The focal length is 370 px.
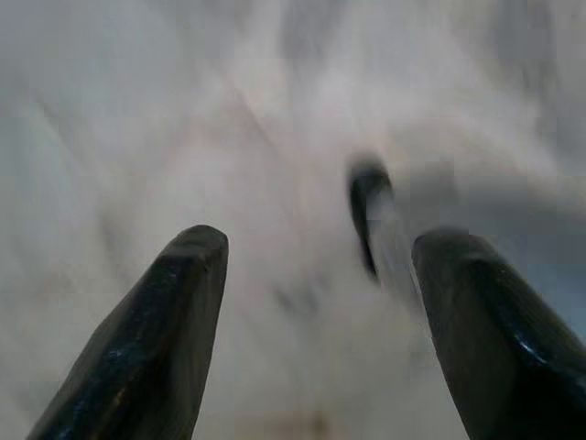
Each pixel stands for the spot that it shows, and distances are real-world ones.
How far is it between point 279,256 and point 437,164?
0.981 feet

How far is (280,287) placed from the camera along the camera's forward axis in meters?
0.632

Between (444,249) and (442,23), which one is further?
(442,23)

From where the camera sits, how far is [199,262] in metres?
0.074

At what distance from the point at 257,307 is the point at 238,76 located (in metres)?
0.392

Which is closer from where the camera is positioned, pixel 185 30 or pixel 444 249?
pixel 444 249

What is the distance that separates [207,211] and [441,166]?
1.297ft

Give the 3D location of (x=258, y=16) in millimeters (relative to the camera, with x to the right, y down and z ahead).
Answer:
(-59, -338, 607)

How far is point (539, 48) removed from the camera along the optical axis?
1.898 feet

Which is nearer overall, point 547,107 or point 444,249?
point 444,249

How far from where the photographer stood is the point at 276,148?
0.615 meters

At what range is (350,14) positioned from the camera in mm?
594

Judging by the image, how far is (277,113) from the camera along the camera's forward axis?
0.612 m

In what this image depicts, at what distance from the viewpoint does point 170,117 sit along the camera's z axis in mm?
629

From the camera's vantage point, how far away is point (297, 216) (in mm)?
620

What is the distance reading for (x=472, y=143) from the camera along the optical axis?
0.591 meters

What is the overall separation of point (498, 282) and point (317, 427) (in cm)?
70.3

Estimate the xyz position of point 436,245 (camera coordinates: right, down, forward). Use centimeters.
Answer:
(3.4, 0.6, 9.0)

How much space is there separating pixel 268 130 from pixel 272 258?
214mm

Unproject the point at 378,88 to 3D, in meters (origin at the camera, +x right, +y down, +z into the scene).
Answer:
(0.136, -0.215, 0.597)

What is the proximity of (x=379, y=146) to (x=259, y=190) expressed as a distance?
21.0 cm
